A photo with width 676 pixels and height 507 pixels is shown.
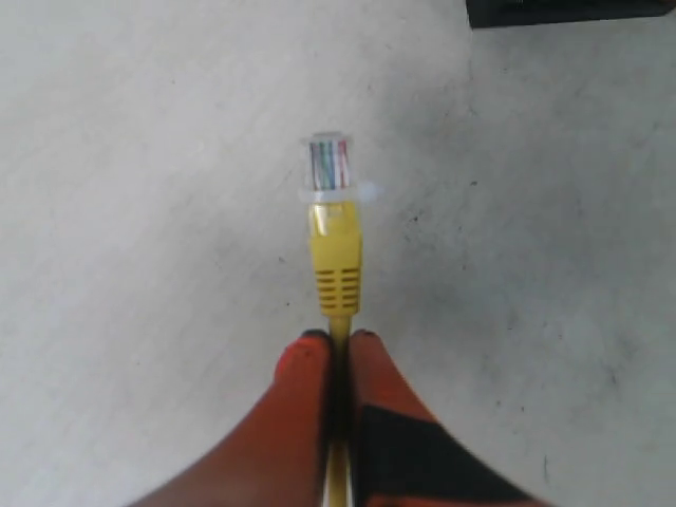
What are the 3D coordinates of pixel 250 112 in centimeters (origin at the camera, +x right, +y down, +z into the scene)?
(-2.8, -3.9, 17.2)

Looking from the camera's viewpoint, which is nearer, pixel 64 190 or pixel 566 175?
pixel 64 190

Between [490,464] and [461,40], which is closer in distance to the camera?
[490,464]

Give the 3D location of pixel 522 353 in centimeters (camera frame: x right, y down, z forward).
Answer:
(6.2, 4.1, 17.5)

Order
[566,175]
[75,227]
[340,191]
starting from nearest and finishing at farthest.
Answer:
[340,191] < [75,227] < [566,175]

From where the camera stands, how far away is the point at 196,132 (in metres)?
0.168

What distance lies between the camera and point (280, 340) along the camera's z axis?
0.162 metres

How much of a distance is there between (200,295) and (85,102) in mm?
70

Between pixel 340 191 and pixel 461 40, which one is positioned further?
pixel 461 40

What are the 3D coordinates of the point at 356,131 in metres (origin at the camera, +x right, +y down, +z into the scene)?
(0.007, -0.034, 0.177)

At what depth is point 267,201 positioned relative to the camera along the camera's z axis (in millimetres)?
168

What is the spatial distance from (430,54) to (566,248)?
8.4 centimetres

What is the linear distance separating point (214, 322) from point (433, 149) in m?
0.093

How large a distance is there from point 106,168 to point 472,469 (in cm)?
13.8

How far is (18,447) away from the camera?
0.478ft

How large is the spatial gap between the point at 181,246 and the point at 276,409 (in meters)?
0.092

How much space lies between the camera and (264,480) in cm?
6.3

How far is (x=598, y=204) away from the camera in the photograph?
188mm

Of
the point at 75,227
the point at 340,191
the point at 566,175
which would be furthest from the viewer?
the point at 566,175

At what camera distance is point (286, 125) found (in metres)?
0.173

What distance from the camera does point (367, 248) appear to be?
0.171m

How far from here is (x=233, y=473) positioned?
2.52 inches

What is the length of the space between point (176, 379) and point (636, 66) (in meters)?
0.198
